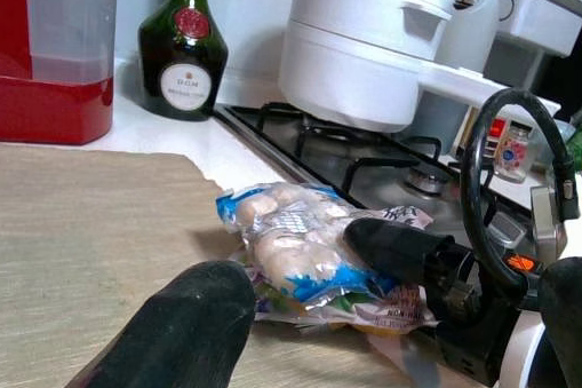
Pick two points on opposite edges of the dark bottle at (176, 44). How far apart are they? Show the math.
Real span ≈ 9.4 cm
Edge pixels: (138, 44), (224, 44)
Span in the image = 224 − 138 = 86 px
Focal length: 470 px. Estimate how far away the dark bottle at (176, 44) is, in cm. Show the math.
Distance = focal length × real span ÷ span in the image = 470 × 9.4 ÷ 86 = 51.4 cm
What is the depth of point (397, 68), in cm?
53.4
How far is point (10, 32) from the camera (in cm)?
34.5
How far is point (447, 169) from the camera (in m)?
0.602
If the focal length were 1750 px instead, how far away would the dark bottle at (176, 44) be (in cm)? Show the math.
Distance = focal length × real span ÷ span in the image = 1750 × 9.4 ÷ 86 = 191.3 cm
